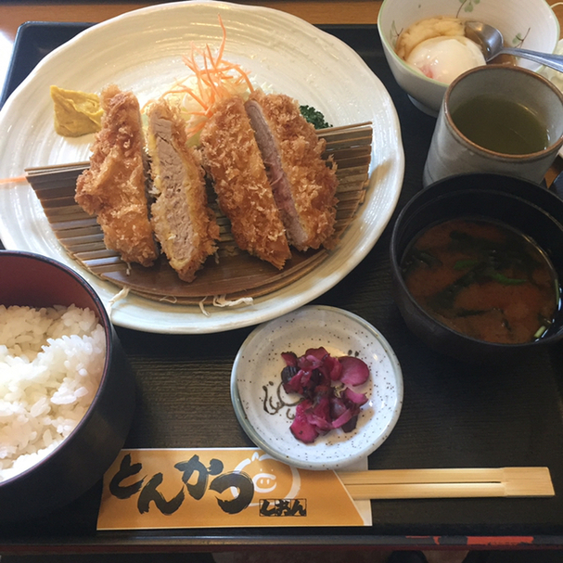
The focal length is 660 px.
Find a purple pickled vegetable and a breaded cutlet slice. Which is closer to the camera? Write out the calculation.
Purple pickled vegetable: pixel (324, 391), depth ≈ 32.4 cm
Breaded cutlet slice: pixel (179, 193), depth ≈ 36.9 cm
Comparison: 32.4 < 36.9
Closer: purple pickled vegetable
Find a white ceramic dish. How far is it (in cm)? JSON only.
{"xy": [268, 380], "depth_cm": 33.5}
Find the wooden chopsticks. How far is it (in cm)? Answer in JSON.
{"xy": [448, 482], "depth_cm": 31.0}
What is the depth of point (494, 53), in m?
0.42
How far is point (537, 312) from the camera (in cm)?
33.0
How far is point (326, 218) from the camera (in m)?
0.36
